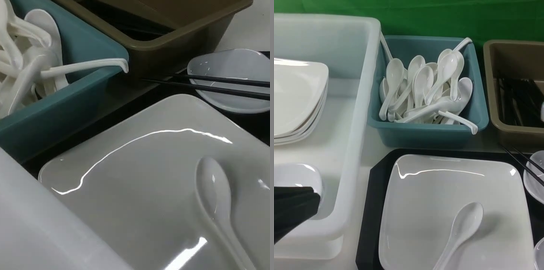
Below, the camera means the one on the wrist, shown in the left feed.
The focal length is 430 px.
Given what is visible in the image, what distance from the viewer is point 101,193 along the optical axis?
43.3 centimetres

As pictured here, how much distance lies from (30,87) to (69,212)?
0.23 metres

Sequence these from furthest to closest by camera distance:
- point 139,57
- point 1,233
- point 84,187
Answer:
point 139,57 > point 84,187 > point 1,233

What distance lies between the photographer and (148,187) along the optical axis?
0.45m

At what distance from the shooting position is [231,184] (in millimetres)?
461

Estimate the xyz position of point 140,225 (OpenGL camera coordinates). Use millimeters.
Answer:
(6, -87, -414)

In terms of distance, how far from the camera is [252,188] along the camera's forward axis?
45.8 centimetres

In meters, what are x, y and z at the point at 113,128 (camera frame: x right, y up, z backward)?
(-0.024, 0.007, -0.487)

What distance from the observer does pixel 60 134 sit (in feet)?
1.56

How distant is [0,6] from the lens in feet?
1.73

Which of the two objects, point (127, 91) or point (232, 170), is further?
point (127, 91)

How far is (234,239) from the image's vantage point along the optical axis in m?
0.40

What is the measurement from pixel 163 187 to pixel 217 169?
0.193ft

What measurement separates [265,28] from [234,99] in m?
0.25

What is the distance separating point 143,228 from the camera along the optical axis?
41.3 cm

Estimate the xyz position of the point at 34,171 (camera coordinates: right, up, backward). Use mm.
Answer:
(-104, -38, -449)

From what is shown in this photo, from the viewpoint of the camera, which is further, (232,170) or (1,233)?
(232,170)

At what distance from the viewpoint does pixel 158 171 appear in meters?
0.46

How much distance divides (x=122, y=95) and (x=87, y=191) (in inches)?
6.88

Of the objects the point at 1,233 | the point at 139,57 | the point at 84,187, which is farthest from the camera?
the point at 139,57

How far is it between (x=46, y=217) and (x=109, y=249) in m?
0.04

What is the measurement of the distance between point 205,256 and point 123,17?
0.43 metres
